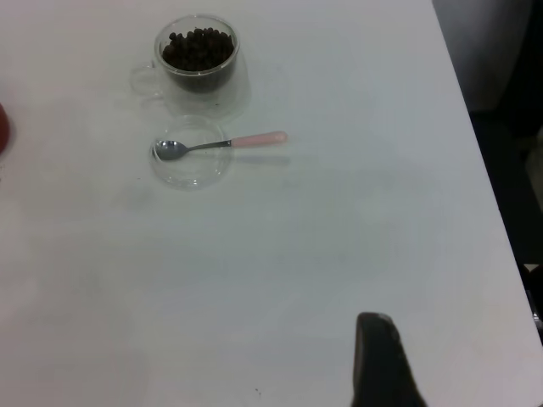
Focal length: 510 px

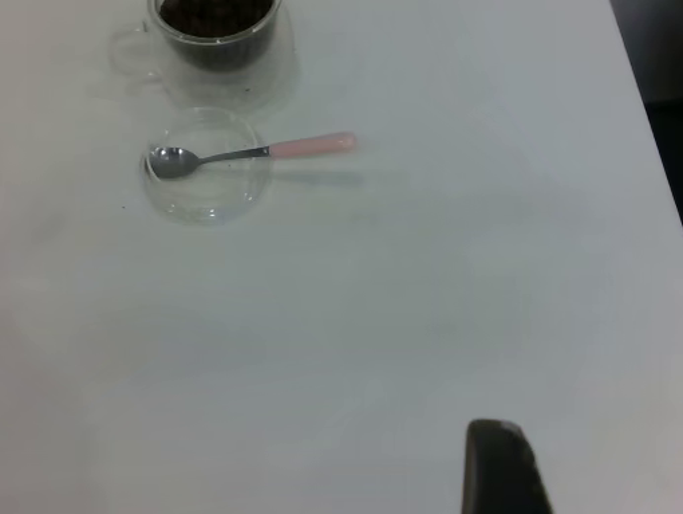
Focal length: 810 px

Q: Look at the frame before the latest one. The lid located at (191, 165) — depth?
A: roughly 552mm
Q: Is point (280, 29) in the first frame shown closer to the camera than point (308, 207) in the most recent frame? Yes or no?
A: no
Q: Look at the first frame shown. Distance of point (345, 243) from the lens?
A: roughly 504mm
